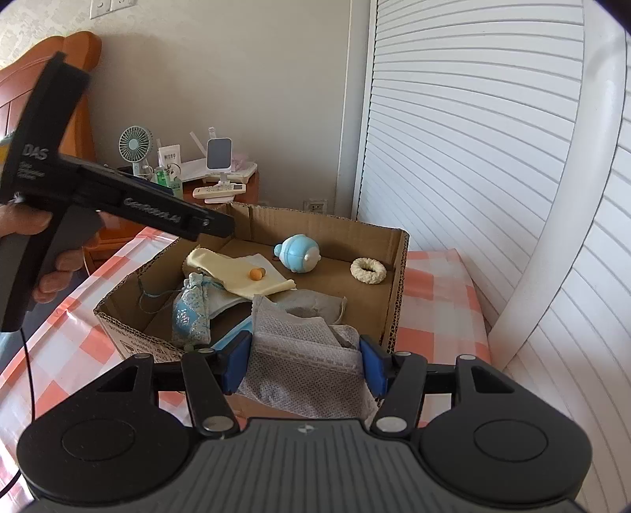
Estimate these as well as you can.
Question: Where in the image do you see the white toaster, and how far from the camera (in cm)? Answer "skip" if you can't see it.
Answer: skip

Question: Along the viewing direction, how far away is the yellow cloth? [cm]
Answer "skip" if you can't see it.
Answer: 30

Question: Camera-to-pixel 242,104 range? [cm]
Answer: 78

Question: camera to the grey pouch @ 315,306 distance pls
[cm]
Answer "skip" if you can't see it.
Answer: 28

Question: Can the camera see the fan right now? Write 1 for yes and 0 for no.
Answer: 1

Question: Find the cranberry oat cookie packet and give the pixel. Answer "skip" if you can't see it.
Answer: skip

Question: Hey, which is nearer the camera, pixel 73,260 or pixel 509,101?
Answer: pixel 73,260

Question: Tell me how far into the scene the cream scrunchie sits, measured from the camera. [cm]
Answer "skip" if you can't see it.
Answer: 37

